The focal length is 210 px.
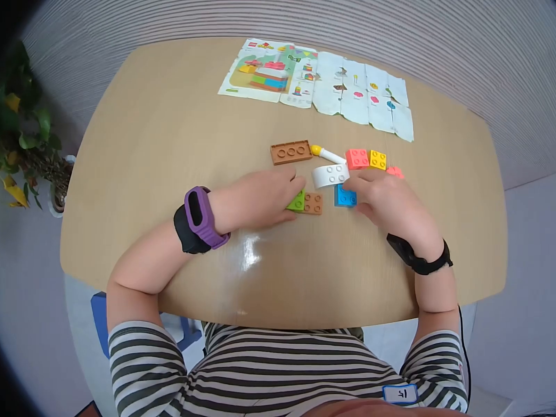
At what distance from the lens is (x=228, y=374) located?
172mm

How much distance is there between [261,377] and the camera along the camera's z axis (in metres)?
0.174

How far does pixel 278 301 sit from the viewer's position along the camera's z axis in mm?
303

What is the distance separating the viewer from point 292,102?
36.1 centimetres

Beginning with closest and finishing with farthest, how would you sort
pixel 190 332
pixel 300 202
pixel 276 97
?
1. pixel 300 202
2. pixel 276 97
3. pixel 190 332

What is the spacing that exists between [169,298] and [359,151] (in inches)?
15.47

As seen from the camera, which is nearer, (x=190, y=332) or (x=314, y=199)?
(x=314, y=199)

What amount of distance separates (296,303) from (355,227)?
153 mm

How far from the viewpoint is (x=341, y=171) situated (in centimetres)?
32.3

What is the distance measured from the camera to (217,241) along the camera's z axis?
21.6cm

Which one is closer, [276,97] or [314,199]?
[314,199]

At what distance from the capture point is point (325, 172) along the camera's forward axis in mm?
323

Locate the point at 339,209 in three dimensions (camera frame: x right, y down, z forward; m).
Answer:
(0.100, 0.002, 0.336)

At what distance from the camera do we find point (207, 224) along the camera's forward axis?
0.200m

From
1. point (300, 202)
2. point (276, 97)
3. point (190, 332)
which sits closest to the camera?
point (300, 202)

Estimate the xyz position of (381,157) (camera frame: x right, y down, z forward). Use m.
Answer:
(0.179, -0.089, 0.334)

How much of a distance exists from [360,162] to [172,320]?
1.272 metres

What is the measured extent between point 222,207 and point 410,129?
0.413m

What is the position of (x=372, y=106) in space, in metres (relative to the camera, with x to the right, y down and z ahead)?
(0.193, -0.216, 0.379)

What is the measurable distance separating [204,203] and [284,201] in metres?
0.096

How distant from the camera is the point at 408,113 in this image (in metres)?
0.386

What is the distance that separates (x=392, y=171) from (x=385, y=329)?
3.527ft

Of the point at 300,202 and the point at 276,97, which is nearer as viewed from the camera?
the point at 300,202
